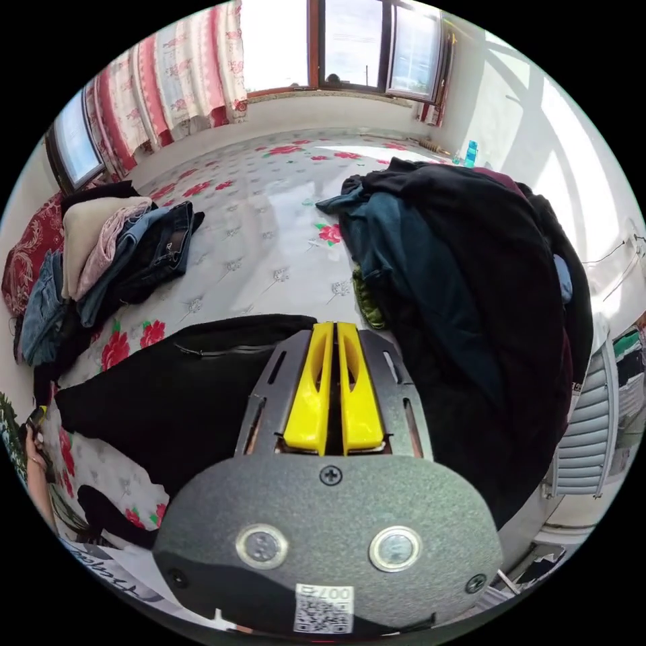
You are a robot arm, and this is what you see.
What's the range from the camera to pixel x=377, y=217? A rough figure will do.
39 centimetres
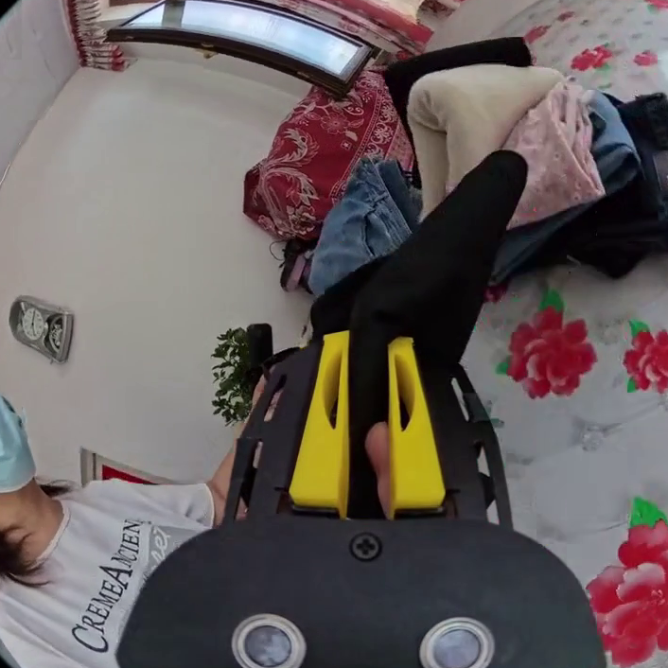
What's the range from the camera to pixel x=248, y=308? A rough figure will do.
161 centimetres
